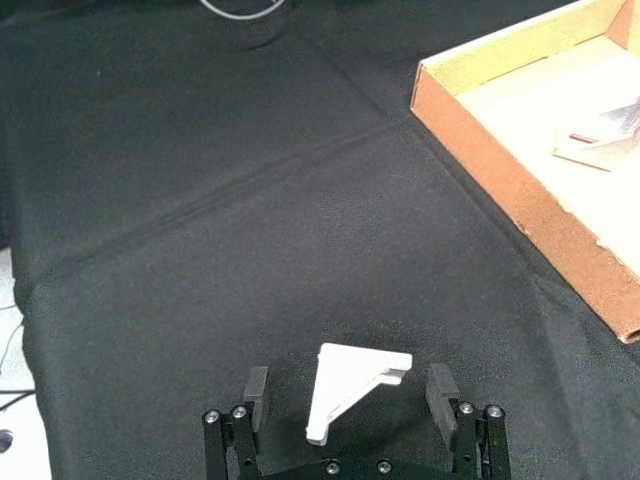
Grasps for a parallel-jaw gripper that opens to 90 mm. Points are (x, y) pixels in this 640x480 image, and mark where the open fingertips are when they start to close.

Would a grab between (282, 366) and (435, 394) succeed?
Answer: Yes

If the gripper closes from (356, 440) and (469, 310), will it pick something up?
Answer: No

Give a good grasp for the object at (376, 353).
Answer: [[295, 356], [381, 422]]

